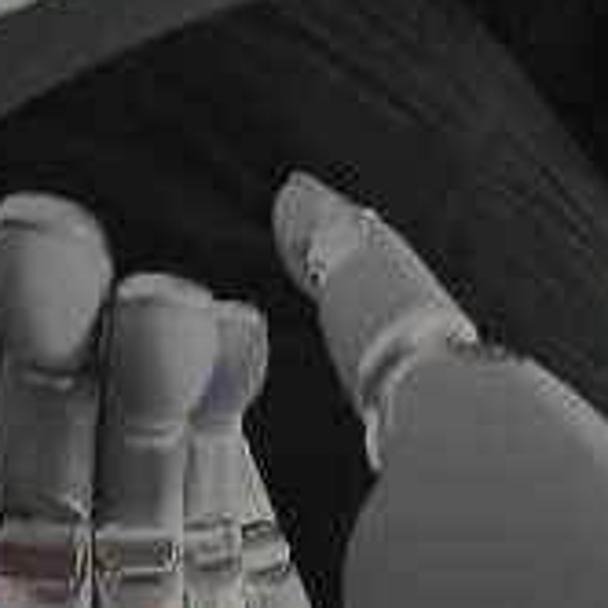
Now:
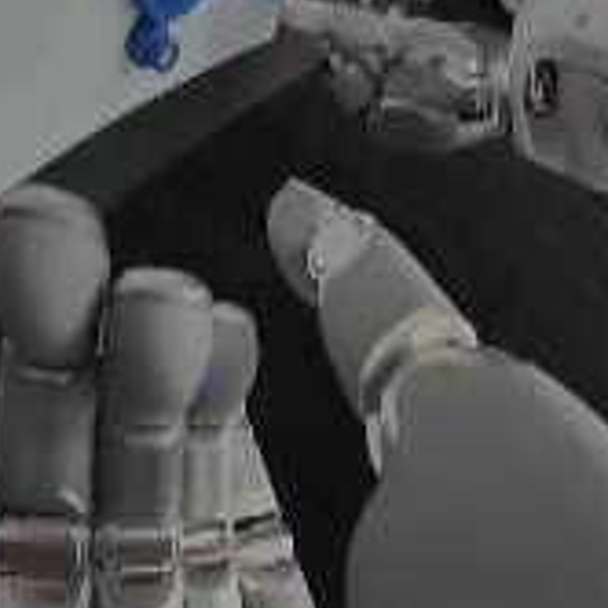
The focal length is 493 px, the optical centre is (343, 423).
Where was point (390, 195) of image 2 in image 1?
[330, 148]
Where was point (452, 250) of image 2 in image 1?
[398, 214]
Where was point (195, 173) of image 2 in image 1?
[138, 114]
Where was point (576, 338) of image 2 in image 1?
[522, 315]
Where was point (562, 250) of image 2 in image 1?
[513, 227]
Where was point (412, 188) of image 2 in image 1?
[362, 149]
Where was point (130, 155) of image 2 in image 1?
[27, 58]
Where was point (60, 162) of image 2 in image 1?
out of view
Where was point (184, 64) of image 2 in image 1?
out of view
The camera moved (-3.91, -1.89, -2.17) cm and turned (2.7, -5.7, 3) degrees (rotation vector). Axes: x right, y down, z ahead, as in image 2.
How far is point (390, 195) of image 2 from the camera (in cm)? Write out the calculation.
In image 1: (330, 148)
Lens distortion: too large to triangulate
Depth ≈ 116.5 cm
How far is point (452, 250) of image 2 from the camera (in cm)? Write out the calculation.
In image 1: (398, 214)
Lens distortion: too large to triangulate
Depth ≈ 118.4 cm
